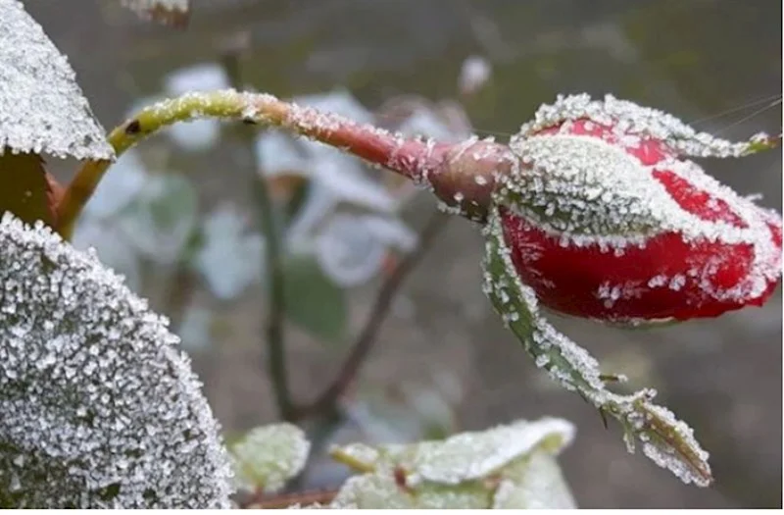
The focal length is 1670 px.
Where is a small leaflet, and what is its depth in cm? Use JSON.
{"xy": [463, 471], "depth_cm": 22.1}
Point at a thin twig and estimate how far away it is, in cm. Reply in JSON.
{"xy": [271, 263], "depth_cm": 34.5}
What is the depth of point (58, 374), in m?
0.17
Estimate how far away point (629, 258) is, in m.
0.17
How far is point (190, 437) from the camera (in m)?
0.17
